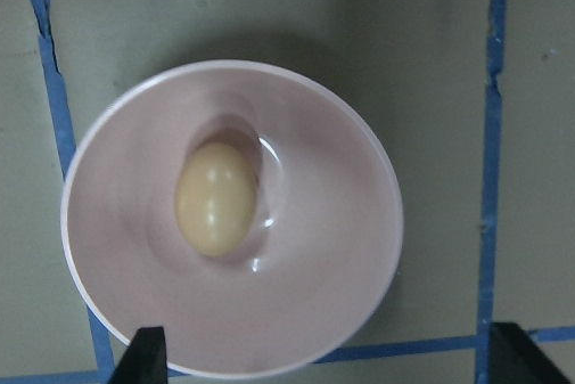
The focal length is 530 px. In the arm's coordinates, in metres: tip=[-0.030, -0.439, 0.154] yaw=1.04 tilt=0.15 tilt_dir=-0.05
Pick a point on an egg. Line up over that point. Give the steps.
Egg: pixel (216, 182)
Spot straight below the gripper: (288, 194)
Gap right in the image ≈ -0.037 m
Gap up in the image ≈ 0.017 m
Image right, in the arm's axes = (cos(yaw), sin(yaw)) = (cos(1.04), sin(1.04)) = (0.506, 0.862)
Image up, in the arm's axes = (-sin(yaw), cos(yaw)) = (-0.862, 0.506)
Move = gap right * image right + gap up * image up = -0.037 * (0.506, 0.862) + 0.017 * (-0.862, 0.506) = (-0.033, -0.023) m
New position = tip + move = (-0.030, -0.439) + (-0.033, -0.023) = (-0.063, -0.462) m
Distance to move = sqrt((-0.033)^2 + (-0.023)^2) = 0.040 m
Already lined up (within 0.02 m)? 0.040 >= 0.02, so no
